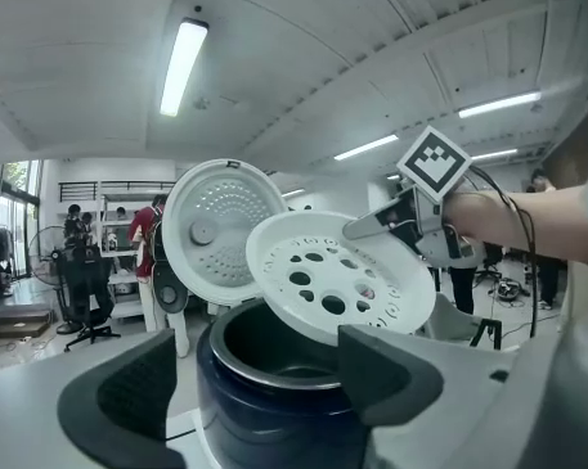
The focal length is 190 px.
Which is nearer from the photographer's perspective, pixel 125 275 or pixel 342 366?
pixel 342 366

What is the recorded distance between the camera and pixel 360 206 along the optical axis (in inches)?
205.66

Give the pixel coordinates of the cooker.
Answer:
[282,425]

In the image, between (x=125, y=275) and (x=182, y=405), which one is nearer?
(x=182, y=405)

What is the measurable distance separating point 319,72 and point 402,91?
48.21 inches

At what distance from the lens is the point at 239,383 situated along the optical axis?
15.8 cm

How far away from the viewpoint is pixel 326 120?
2874mm

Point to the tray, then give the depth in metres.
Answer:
(340, 278), 0.238 metres

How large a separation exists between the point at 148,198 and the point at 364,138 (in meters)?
4.041

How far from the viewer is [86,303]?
3.771ft

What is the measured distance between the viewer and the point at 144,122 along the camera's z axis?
5.930 ft

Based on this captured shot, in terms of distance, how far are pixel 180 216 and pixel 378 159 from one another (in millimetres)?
5407

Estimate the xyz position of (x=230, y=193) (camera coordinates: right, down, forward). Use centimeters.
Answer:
(-11.5, -7.7, 34.0)

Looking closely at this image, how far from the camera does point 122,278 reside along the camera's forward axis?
2048 mm

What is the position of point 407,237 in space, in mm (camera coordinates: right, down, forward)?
(151, 3, 248)

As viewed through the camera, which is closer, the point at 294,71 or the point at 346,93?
the point at 294,71

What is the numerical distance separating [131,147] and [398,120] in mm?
4401

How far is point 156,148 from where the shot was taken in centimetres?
256.2

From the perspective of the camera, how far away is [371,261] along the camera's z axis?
0.883 feet
